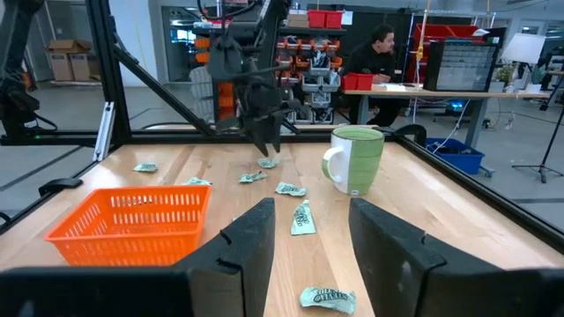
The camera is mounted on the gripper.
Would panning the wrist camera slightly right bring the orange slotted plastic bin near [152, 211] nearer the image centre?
No
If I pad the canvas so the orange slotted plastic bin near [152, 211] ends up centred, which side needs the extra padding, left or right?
Left
